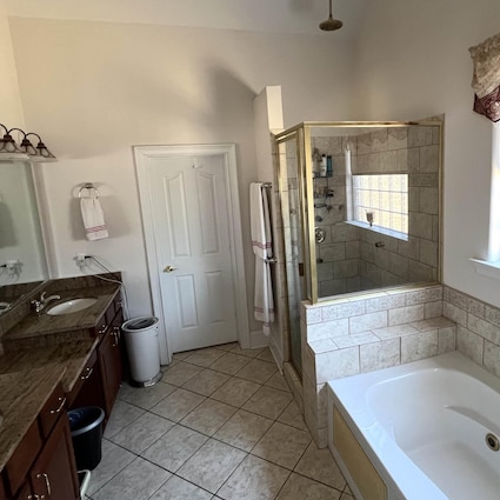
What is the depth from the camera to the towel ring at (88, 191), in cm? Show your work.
Opposite edges: (76, 190), (98, 190)
True size parallel to the image plane ≈ 19.2 cm
Apparent size = 98 − 76 = 22 px
Focal length ≈ 350 px
Distance = focal length × true size ÷ apparent size = 350 × 19.2 ÷ 22 = 305.5 cm
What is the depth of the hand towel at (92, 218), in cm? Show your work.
Opposite edges: (87, 197), (98, 240)
True size parallel to the image plane ≈ 37.4 cm
Apparent size = √((98 − 87)² + (240 − 197)²) = 44 px
Distance = focal length × true size ÷ apparent size = 350 × 37.4 ÷ 44 = 297.5 cm
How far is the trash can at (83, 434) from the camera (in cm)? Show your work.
Opposite edges: (83, 406), (93, 470)
True size parallel to the image plane ≈ 39.7 cm
Apparent size = √((93 − 83)² + (470 − 406)²) = 65 px
Distance = focal length × true size ÷ apparent size = 350 × 39.7 ÷ 65 = 213.8 cm
